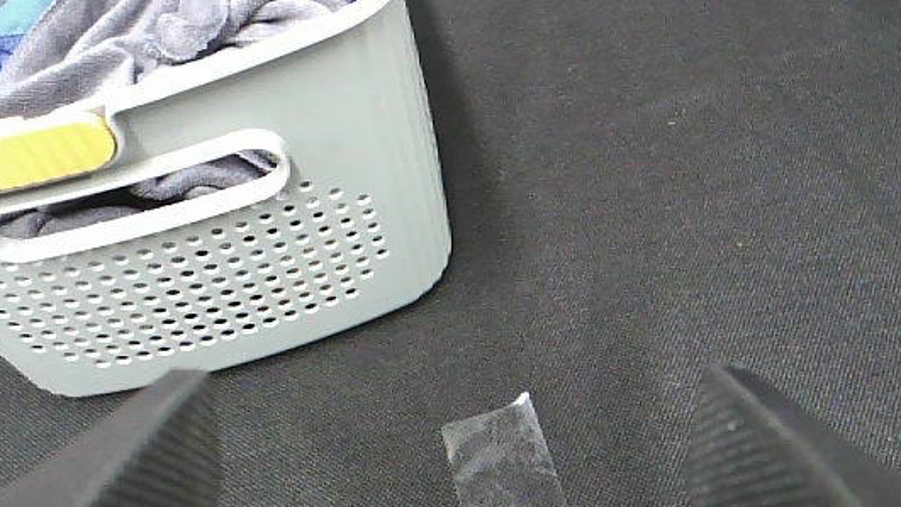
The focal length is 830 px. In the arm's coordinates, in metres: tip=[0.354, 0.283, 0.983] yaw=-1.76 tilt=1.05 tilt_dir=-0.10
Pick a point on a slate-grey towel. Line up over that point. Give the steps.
Slate-grey towel: pixel (136, 7)
Where the gripper would land: below the picture
Offset right in the picture: about -0.193 m
Offset up in the picture: about 0.321 m
Picture right, in the arm's axes = (cos(yaw), sin(yaw)) = (cos(-1.76), sin(-1.76)) = (-0.188, -0.982)
Picture up, in the arm's axes = (-sin(yaw), cos(yaw)) = (0.982, -0.188)
Move = offset right * picture right + offset up * picture up = -0.193 * (-0.188, -0.982) + 0.321 * (0.982, -0.188) = (0.352, 0.129) m
Goal = tip + move = (0.354, 0.283) + (0.352, 0.129) = (0.706, 0.412) m
Distance to move = sqrt(0.352^2 + 0.129^2) = 0.375 m
Lined up before moving (within 0.02 m)? 0.375 >= 0.02, so no
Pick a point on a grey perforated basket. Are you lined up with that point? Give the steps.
Grey perforated basket: pixel (255, 263)
Where the gripper would land: below the picture
Offset right in the picture: about -0.108 m
Offset up in the picture: about 0.158 m
Picture right, in the arm's axes = (cos(yaw), sin(yaw)) = (cos(-1.76), sin(-1.76)) = (-0.188, -0.982)
Picture up, in the arm's axes = (-sin(yaw), cos(yaw)) = (0.982, -0.188)
Move = offset right * picture right + offset up * picture up = -0.108 * (-0.188, -0.982) + 0.158 * (0.982, -0.188) = (0.175, 0.076) m
Goal = tip + move = (0.354, 0.283) + (0.175, 0.076) = (0.529, 0.359) m
Distance to move = sqrt(0.175^2 + 0.076^2) = 0.191 m
Lined up (within 0.02 m)? 0.191 >= 0.02, so no
